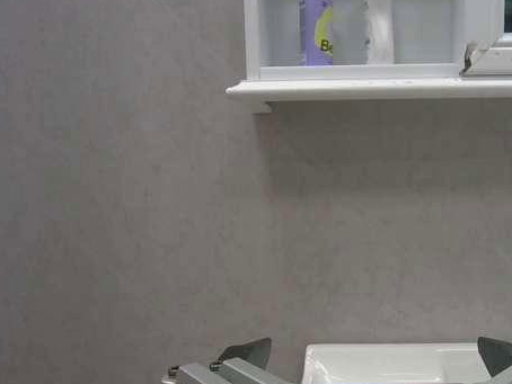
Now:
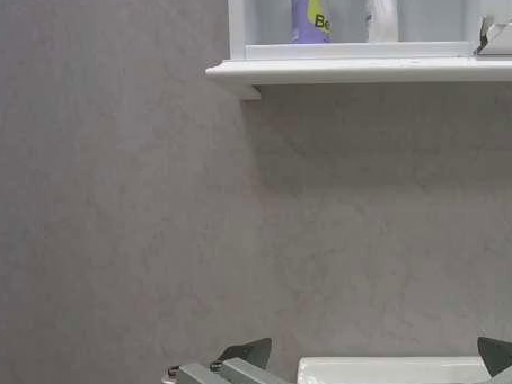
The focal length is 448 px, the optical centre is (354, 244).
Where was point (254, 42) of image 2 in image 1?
[267, 63]
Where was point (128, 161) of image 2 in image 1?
[151, 168]
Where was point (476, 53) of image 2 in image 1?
[461, 74]
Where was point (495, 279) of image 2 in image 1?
[482, 273]
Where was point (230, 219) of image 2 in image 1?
[244, 219]
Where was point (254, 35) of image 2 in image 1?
[266, 57]
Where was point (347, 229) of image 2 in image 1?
[349, 228]
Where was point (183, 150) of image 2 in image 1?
[201, 158]
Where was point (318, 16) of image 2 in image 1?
[323, 41]
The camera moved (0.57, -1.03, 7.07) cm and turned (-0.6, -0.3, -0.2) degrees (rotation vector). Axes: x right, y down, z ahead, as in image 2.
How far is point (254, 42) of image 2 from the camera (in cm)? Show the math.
Match in image 1: (267, 63)
Lens distortion: small
Corrected for the turn = (267, 63) rotated by (0.6, 0.3, 0.2) degrees = (270, 57)
Disparity in x = 270 - 254 = 16 px
Pixels from centre = 270 - 354 = -84 px
Depth = (focal length · move right - pixels from centre · move ahead) / disparity = (448 · 0.57 - (-84) · 7.07) / 16 = (255.36 - (-593.88)) / 16 = 849.24 / 16 = 53.1 cm
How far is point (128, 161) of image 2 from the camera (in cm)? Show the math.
Match in image 1: (151, 168)
Lens distortion: small
Corrected for the turn = (151, 168) rotated by (0.6, 0.3, 0.2) degrees = (154, 163)
Disparity in x = 154 - 128 = 26 px
Pixels from centre = 154 - 354 = -200 px
Depth = (focal length · move right - pixels from centre · move ahead) / disparity = (448 · 0.57 - (-200) · 7.07) / 26 = (255.36 - (-1414)) / 26 = 1669.36 / 26 = 64.2 cm
